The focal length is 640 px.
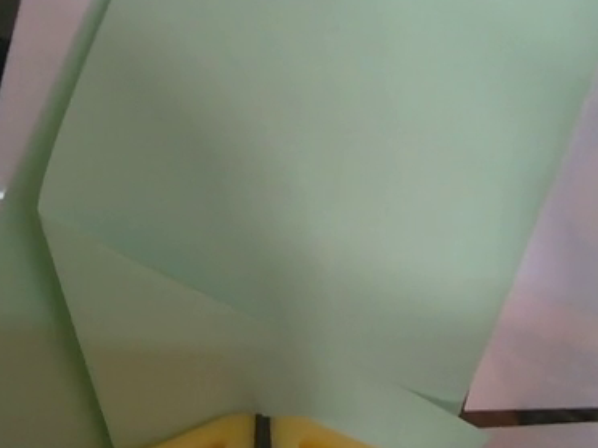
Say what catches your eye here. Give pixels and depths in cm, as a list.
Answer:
- paper (339, 114): 9.6 cm

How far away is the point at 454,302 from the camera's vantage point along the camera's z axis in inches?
4.81

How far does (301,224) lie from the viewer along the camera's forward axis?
9.5 cm

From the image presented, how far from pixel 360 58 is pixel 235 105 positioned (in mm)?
24

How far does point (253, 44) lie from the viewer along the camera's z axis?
0.274 feet

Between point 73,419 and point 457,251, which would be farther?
point 457,251

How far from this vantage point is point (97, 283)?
2.97 inches

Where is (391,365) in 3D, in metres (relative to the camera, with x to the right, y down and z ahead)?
(0.016, 0.025, 0.113)

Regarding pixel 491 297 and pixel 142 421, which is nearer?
pixel 142 421

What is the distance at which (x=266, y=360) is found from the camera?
0.310 feet

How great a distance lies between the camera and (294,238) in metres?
0.09

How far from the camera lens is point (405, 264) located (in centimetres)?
11.1

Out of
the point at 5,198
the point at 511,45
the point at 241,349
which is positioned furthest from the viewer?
the point at 511,45

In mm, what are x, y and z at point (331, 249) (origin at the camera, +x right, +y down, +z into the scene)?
(5, 4, 99)

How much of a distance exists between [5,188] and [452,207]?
78 mm

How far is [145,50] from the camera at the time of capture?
0.243ft

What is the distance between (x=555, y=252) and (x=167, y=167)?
98 millimetres
